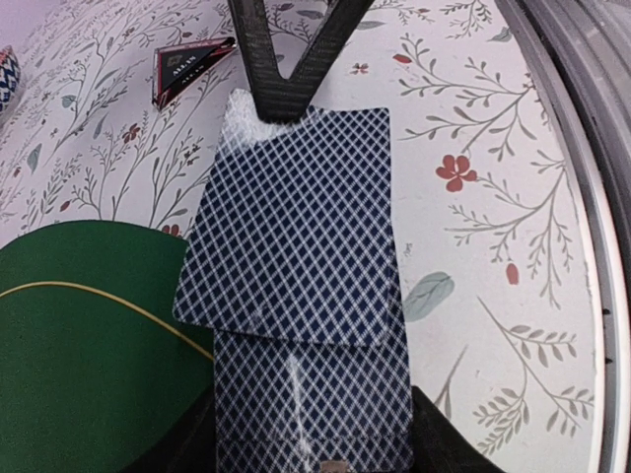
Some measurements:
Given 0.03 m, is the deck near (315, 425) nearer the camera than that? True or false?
false
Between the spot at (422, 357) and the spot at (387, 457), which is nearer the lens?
the spot at (387, 457)
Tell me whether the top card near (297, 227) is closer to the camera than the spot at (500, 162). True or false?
true
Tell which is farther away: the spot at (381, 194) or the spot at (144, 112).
the spot at (144, 112)
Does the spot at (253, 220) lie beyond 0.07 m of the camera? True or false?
true
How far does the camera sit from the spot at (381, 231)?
about 0.094 m
